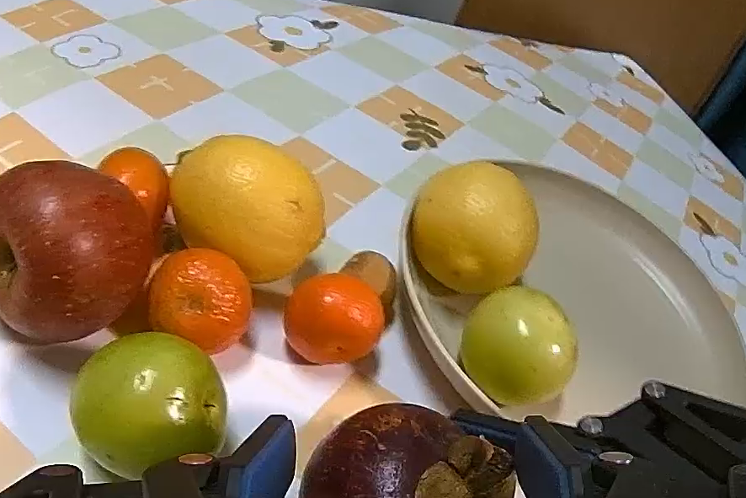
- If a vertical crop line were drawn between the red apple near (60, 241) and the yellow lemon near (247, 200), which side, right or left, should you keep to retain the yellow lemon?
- right
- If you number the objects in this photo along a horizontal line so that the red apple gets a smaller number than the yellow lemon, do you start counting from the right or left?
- left
